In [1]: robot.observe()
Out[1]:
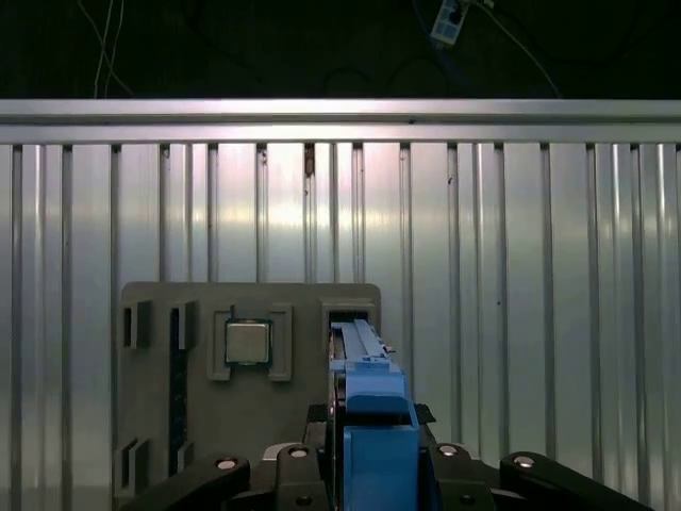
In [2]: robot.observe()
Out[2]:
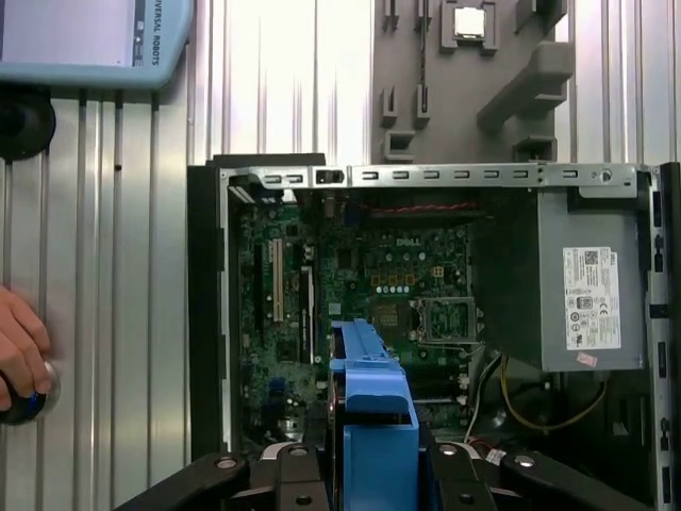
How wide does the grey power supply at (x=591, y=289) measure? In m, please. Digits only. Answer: 0.149
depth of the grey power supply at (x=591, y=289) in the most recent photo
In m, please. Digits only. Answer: 0.318
